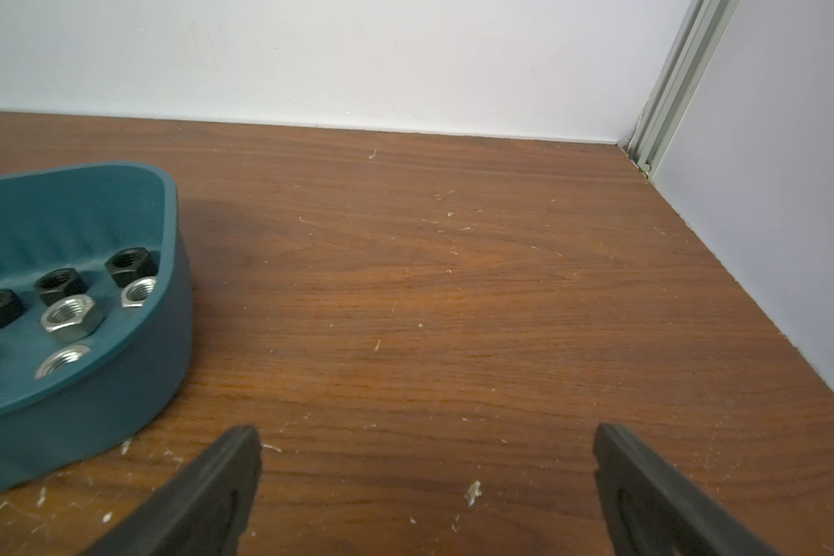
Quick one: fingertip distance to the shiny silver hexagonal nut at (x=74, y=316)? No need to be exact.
Around 25 centimeters, I'd say.

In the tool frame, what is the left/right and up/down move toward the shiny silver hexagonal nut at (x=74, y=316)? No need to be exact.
You'd move 21 centimeters to the left and 5 centimeters down.

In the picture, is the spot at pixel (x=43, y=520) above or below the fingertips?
The spot at pixel (x=43, y=520) appears below the fingertips in the picture.

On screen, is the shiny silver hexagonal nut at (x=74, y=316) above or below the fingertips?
In the camera image, the shiny silver hexagonal nut at (x=74, y=316) is above the fingertips.

